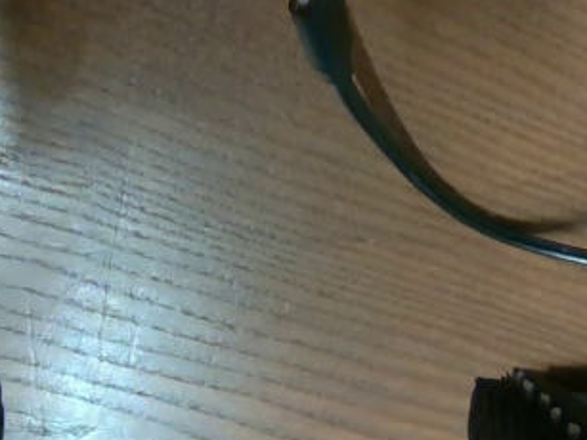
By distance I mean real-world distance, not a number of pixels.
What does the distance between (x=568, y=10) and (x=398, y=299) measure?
0.090 m

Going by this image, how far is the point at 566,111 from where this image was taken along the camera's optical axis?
0.175m

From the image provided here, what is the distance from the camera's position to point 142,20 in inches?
5.32

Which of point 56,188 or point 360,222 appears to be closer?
point 56,188

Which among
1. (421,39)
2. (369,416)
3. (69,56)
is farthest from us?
(369,416)

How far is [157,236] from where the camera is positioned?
0.160 m

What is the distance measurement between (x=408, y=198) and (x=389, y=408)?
0.245ft

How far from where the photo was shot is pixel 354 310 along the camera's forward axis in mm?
186

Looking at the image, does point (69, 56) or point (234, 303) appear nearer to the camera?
point (69, 56)

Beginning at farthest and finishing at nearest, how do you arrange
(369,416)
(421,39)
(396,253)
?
(369,416), (396,253), (421,39)

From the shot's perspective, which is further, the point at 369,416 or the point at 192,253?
the point at 369,416

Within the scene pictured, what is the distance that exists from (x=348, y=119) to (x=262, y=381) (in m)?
0.083

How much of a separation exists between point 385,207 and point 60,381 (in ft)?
0.336

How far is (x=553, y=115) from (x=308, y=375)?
10.2 centimetres

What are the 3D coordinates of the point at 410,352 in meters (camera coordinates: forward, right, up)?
(0.199, 0.036, -0.041)

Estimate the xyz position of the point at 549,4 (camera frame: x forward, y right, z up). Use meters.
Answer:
(0.159, 0.064, 0.054)

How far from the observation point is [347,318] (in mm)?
187

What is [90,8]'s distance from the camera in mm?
131

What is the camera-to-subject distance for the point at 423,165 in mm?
171

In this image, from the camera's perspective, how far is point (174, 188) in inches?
6.09

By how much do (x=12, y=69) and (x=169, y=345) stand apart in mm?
86

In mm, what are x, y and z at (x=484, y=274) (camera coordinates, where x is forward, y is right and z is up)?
(193, 57, -16)

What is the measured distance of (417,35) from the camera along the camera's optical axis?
154 millimetres
